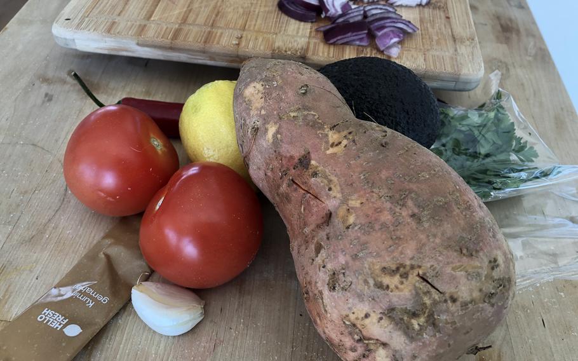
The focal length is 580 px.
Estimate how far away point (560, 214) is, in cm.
36.8
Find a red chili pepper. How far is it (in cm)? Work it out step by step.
Position in the image: (147, 107)
Edges: (71, 74), (178, 121)
Apparent size = √((178 - 71)² + (121 - 74)²) = 117 px
Actual size ≈ 8.0 cm
Depth = focal length × actual size / apparent size = 580 × 8.0 / 117 = 39.7 cm
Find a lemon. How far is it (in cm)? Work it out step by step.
Position in the image: (211, 126)
Edges: (204, 85), (249, 183)
Apparent size = √((249 - 204)² + (183 - 85)²) = 108 px
Actual size ≈ 6.7 cm
Depth = focal length × actual size / apparent size = 580 × 6.7 / 108 = 36.0 cm
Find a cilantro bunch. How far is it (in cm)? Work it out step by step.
Position in the image: (486, 149)
Edges: (440, 114), (531, 180)
Apparent size = √((531 - 440)² + (180 - 114)²) = 112 px
Actual size ≈ 7.3 cm
Depth = focal length × actual size / apparent size = 580 × 7.3 / 112 = 37.8 cm
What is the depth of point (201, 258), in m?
0.307
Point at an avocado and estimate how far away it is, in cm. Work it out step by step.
Position in the image: (387, 96)
Edges: (328, 64), (438, 126)
Apparent size = √((438 - 328)² + (126 - 64)²) = 126 px
Actual size ≈ 7.4 cm
Depth = focal length × actual size / apparent size = 580 × 7.4 / 126 = 34.1 cm
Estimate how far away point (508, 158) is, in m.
0.372
